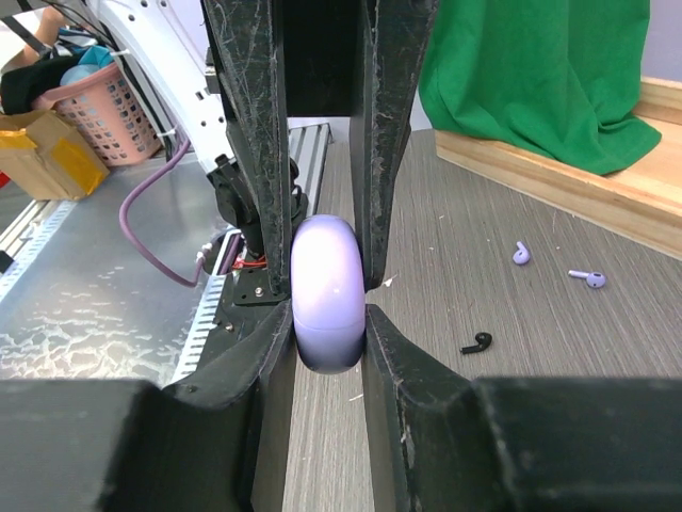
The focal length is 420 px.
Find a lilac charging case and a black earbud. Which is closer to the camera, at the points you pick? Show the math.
Lilac charging case: pixel (327, 283), depth ≈ 11.0 cm
Black earbud: pixel (484, 338), depth ≈ 39.2 cm
Comparison: 11.0 < 39.2
Closer to the camera: lilac charging case
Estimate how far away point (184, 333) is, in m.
0.484
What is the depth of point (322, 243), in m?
0.116
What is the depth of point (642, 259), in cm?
41.8
